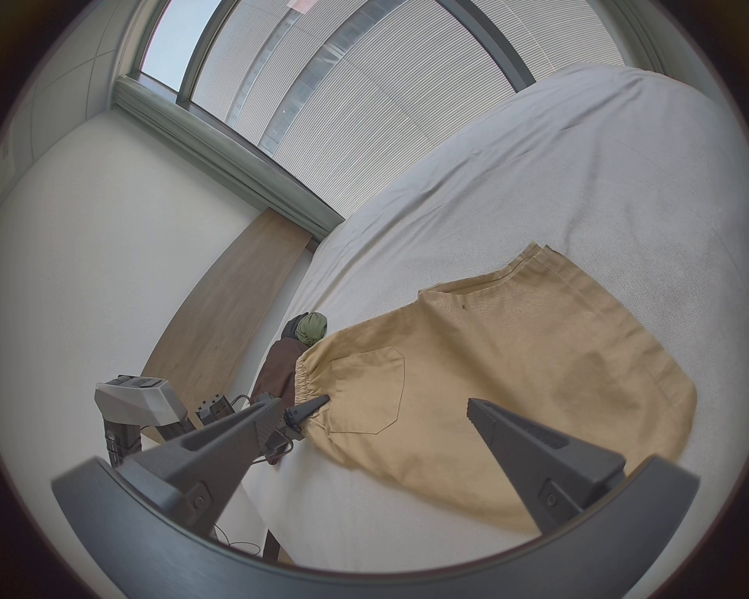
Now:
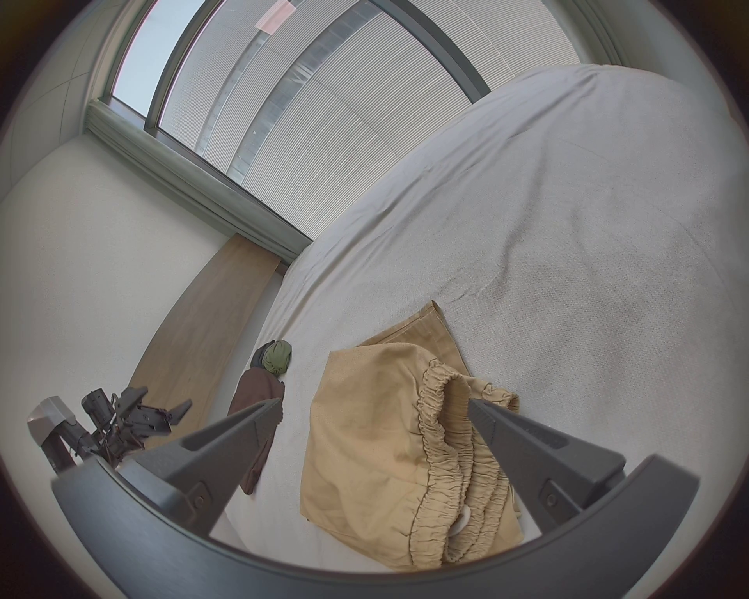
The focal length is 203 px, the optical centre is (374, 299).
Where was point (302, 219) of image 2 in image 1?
[336, 197]
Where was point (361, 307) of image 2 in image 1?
[410, 281]
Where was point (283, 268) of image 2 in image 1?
[314, 245]
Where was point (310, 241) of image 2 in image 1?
[343, 219]
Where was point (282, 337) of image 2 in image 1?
[316, 309]
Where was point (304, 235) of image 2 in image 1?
[336, 213]
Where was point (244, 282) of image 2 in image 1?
[274, 256]
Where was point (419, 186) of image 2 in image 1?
[467, 168]
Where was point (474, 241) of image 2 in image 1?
[533, 223]
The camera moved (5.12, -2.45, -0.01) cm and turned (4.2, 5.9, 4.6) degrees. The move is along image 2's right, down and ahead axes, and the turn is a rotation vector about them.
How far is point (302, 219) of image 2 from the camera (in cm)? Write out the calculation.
Match in image 1: (336, 197)
Lens distortion: too large to triangulate
Depth by eye: about 128.2 cm
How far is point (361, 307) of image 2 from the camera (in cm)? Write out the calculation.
Match in image 1: (410, 281)
Lens distortion: small
Without the rotation = (410, 281) rotated by (-4.2, -5.9, -4.6) degrees = (388, 294)
Parallax in x = 388 - 361 = 27 px
Pixels from centre = 388 - 374 = 14 px
Depth = (focal length * move right - pixels from centre * move ahead) / parallax = (203 * 5.12 - 14 * (-0.01)) / 27 = (1039.36 - (-0.14)) / 27 = 1039.5 / 27 = 38.5 cm
